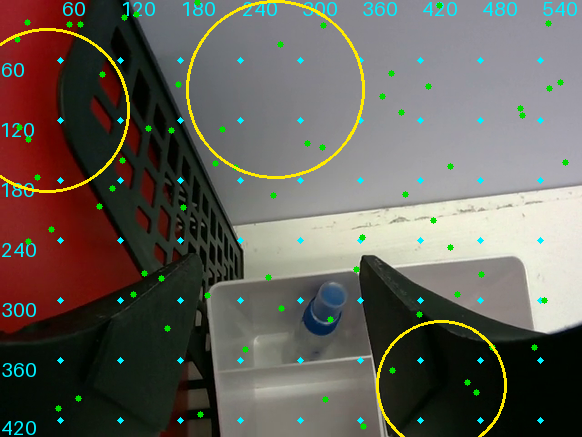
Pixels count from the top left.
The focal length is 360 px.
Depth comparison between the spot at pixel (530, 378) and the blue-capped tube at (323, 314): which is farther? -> the blue-capped tube at (323, 314)
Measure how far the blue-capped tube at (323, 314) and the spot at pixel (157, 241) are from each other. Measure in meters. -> 0.109 m
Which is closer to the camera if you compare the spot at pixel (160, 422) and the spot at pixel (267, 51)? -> the spot at pixel (160, 422)
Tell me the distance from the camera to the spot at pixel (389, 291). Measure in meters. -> 0.104 m
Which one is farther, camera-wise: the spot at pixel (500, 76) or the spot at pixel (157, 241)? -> the spot at pixel (500, 76)
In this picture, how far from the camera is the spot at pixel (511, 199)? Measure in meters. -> 0.380 m
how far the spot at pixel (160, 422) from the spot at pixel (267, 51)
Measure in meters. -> 0.202 m
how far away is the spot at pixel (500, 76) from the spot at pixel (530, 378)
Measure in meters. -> 0.264 m
